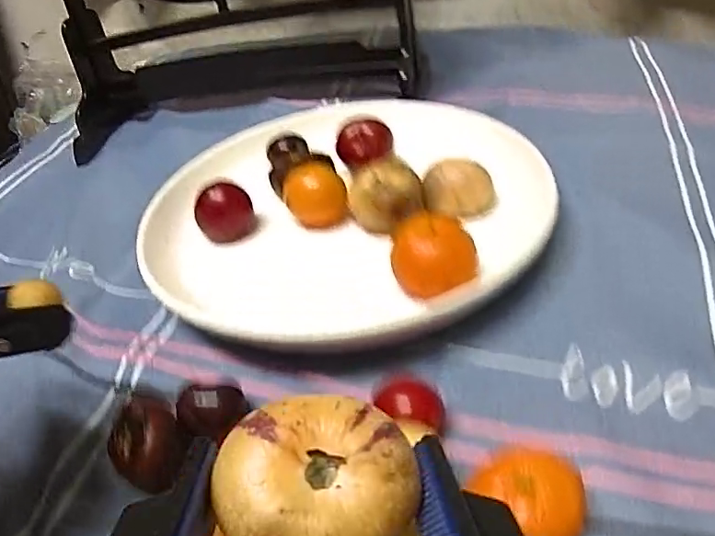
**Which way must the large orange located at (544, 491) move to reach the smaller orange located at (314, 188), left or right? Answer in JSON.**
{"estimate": "left"}

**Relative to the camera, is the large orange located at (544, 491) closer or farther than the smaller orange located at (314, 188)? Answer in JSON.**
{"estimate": "closer"}

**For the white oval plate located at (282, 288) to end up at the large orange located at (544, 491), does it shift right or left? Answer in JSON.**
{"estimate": "right"}

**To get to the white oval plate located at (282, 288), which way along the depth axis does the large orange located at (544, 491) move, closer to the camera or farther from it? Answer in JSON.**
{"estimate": "farther"}

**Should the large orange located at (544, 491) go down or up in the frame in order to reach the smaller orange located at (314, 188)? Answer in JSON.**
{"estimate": "up"}

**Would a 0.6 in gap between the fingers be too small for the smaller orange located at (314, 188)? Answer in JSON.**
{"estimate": true}

